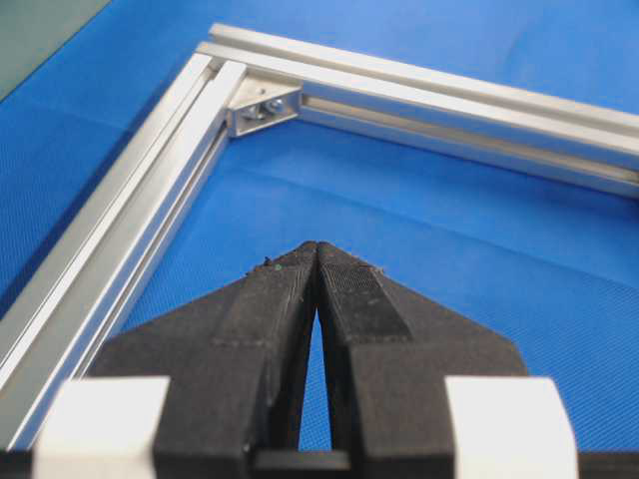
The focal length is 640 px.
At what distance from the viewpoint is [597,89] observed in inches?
14.72

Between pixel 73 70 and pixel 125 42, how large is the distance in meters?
0.038

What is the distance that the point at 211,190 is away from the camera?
1.004 feet

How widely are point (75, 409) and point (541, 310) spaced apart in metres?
0.239

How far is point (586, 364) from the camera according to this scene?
9.99 inches

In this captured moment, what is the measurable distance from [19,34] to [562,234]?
0.316 m

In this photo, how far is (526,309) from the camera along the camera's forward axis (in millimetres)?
269

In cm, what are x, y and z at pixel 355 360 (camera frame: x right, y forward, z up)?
(0.6, 7.3, -1.4)

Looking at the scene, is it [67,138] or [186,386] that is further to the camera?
[67,138]

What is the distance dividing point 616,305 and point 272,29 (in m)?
0.256

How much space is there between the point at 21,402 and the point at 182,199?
0.378ft

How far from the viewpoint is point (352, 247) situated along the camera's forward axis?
0.286 m

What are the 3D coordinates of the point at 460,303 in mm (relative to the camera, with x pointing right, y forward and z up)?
(65, 270, -29)

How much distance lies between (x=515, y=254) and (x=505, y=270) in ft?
0.037

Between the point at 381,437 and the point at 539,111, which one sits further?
the point at 539,111

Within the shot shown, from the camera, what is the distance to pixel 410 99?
31.2 cm

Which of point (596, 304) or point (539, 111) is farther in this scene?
point (539, 111)

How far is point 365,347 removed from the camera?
2.97 inches

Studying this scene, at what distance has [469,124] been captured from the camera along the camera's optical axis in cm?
31.3

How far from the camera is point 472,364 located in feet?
0.236

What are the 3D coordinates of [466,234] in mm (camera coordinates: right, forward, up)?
(74, 295, 1)

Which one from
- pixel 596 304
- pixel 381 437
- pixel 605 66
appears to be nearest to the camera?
pixel 381 437

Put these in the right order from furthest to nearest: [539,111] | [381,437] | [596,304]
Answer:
[539,111] → [596,304] → [381,437]
